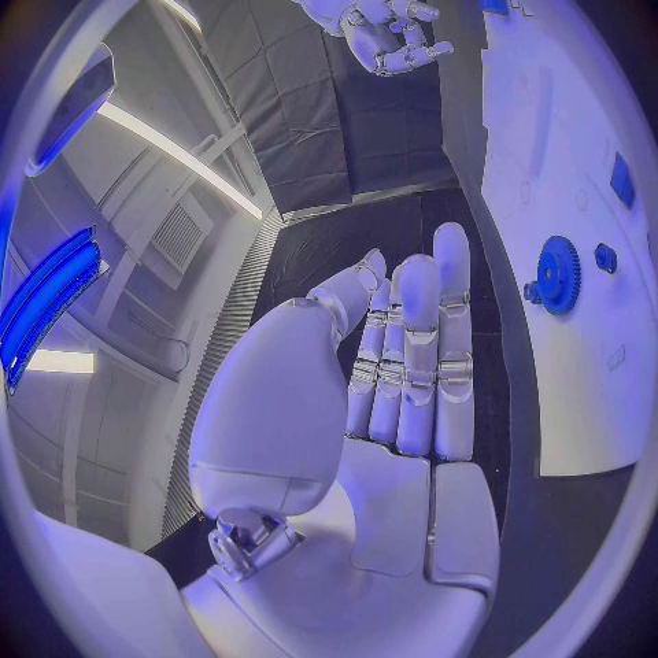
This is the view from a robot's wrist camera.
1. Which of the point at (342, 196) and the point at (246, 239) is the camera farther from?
The point at (246, 239).
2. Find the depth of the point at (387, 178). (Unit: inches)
Around 39 inches.
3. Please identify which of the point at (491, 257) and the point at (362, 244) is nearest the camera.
The point at (491, 257).
